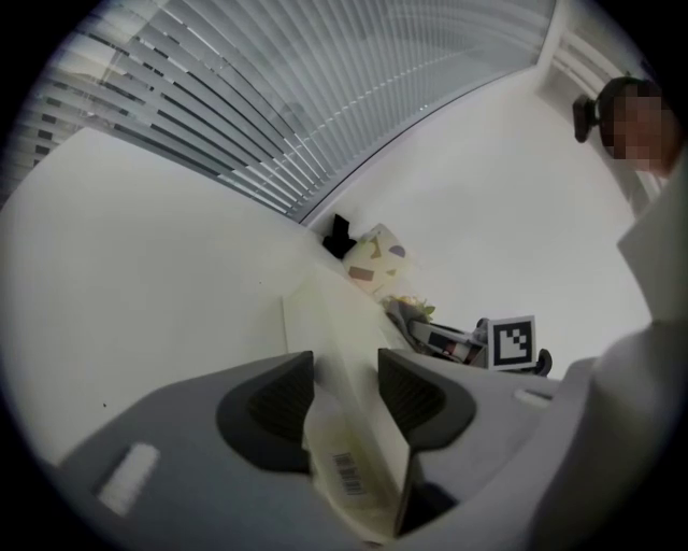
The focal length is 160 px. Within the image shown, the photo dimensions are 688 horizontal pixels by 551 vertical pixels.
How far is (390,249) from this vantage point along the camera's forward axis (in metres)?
0.471

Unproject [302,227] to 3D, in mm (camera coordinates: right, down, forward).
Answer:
(-127, -140, 461)

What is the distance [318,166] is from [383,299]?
446 mm

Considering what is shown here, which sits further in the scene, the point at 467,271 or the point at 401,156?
the point at 467,271

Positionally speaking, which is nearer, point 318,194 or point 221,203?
point 221,203

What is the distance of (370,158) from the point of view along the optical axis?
0.402 m

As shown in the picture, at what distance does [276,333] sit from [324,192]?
0.419 meters

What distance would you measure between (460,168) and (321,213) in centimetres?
62.5

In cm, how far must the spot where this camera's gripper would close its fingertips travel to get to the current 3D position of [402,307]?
19.2

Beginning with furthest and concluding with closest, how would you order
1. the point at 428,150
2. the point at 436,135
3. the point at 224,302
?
the point at 428,150 → the point at 436,135 → the point at 224,302

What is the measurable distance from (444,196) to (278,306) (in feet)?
2.359

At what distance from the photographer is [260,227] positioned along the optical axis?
0.845ft

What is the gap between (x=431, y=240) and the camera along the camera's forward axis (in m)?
0.593

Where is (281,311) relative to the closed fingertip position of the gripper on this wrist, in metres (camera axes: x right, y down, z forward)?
(-0.078, -0.013, 0.057)

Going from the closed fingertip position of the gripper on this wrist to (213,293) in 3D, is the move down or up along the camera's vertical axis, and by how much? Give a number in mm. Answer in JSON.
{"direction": "up", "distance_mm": 38}

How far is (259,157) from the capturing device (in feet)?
0.877

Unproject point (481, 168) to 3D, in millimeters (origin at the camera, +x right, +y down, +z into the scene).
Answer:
(582, -458, 499)

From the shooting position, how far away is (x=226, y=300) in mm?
120

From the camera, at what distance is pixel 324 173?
406 mm

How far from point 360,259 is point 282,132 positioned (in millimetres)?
386

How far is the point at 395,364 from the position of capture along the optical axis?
77mm

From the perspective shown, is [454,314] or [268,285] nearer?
[268,285]

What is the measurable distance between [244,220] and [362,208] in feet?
1.489

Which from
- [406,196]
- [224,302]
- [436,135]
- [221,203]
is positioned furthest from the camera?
[406,196]

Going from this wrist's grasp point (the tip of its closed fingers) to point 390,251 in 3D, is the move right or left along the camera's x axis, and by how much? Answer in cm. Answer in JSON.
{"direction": "right", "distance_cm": 12.7}

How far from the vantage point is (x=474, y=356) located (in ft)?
0.579

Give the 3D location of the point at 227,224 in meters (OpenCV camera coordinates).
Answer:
(-0.159, -0.068, 0.185)
